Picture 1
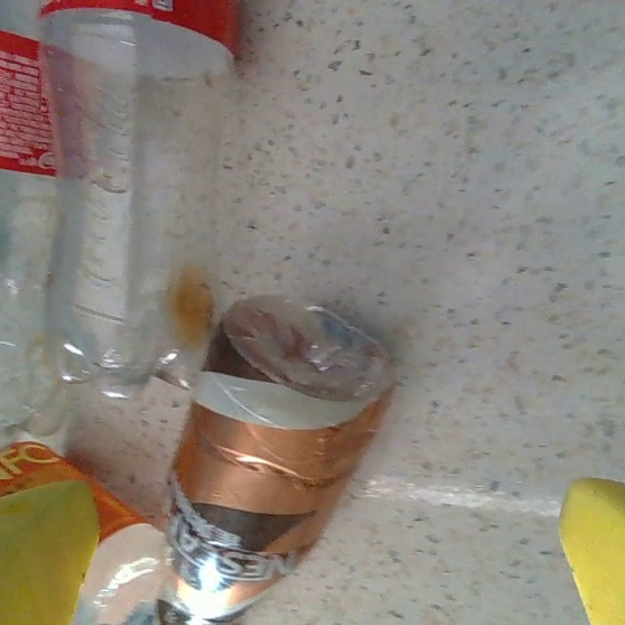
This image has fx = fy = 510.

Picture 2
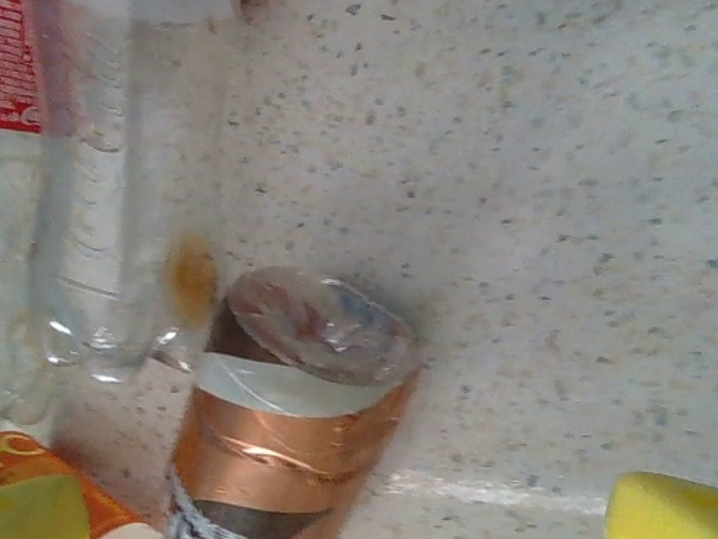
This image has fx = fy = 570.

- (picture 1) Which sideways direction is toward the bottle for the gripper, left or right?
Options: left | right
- left
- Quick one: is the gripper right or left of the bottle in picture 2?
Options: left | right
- right
